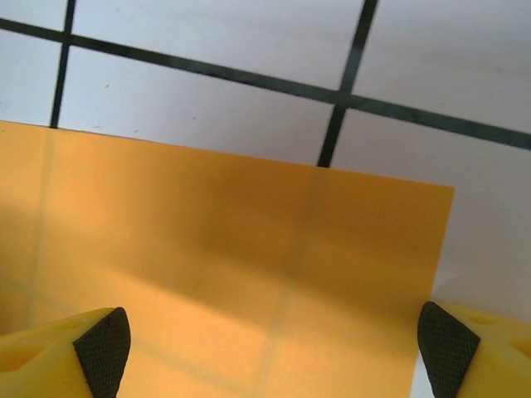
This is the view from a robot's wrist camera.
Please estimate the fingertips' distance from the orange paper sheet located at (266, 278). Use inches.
0.6 in.
